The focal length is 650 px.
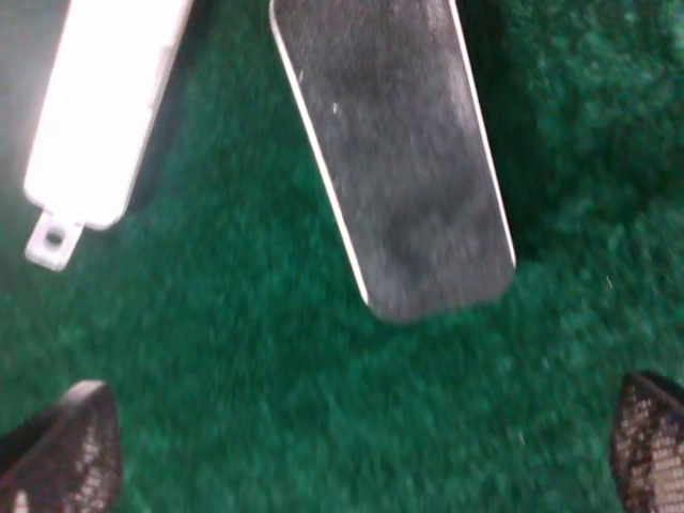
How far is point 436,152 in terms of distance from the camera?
219 mm

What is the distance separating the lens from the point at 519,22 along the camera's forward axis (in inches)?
9.17

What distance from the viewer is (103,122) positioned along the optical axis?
24.0 centimetres

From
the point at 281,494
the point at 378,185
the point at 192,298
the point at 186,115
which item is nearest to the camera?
the point at 378,185

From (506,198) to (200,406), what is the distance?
0.162 metres

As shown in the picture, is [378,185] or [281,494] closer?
[378,185]

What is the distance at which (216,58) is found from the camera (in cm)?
24.4

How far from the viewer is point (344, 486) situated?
0.304m

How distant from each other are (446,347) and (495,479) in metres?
0.070

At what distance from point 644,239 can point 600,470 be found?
108 mm

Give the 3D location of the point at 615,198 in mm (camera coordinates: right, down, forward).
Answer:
(104, -23, 252)

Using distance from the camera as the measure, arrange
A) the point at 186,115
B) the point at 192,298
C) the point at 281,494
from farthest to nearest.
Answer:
1. the point at 281,494
2. the point at 192,298
3. the point at 186,115

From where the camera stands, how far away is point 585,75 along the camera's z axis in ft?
0.780

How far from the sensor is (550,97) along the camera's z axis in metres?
0.241

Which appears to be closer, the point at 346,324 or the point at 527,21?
the point at 527,21

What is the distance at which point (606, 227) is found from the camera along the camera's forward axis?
0.840 feet

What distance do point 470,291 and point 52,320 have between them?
180 mm

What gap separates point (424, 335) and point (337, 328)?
0.123 ft

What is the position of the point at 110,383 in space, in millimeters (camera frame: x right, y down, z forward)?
(-105, 56, 294)

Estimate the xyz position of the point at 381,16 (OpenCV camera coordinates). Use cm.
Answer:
(1.1, -7.6, 20.6)

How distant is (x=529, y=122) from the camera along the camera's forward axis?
0.802ft

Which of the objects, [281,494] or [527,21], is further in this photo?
[281,494]

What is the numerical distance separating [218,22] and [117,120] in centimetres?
5.1
